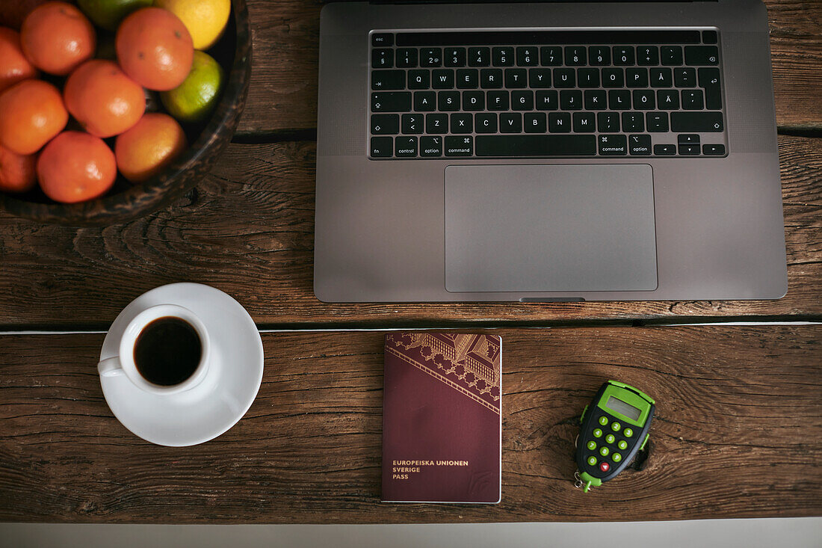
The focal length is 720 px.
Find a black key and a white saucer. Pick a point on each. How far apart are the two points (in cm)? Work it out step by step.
Black key: pixel (536, 146), depth: about 55.2 cm
White saucer: pixel (204, 397), depth: about 52.6 cm
Difference across the image: about 31.0 cm
Depth difference = 55.2 - 52.6 = 2.6 cm
Straight-line distance = sqrt(difference across the image^2 + depth difference^2) = sqrt(31.0^2 + 2.6^2) = 31.1 cm
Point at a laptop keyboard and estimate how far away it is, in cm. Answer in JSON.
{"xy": [545, 93], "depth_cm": 55.7}
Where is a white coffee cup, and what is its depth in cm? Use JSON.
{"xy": [131, 340], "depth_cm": 49.3}
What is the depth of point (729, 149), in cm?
55.0
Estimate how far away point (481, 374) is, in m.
0.550
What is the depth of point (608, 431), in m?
0.529
